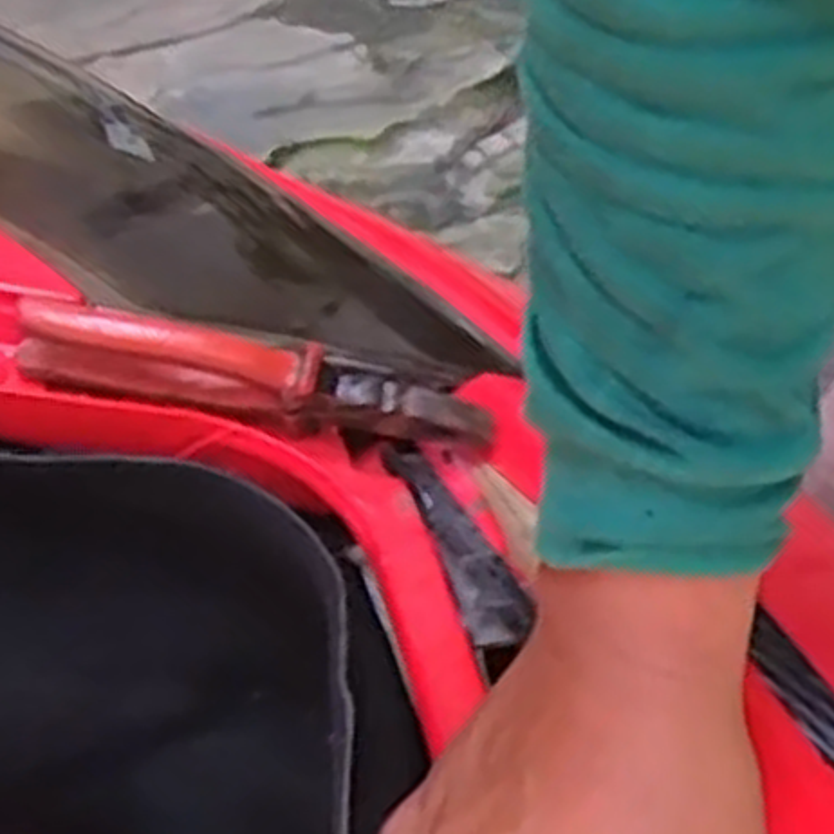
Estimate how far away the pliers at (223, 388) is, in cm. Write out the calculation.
Edges: (21, 340), (492, 422)
True size parallel to the image plane ≈ 20.4 cm
Apparent size = sqrt((492 - 21)^2 + (422 - 340)^2) = 478 px
Focal length ≈ 1340 px
Distance = focal length * true size / apparent size = 1340 * 20.4 / 478 = 57.2 cm
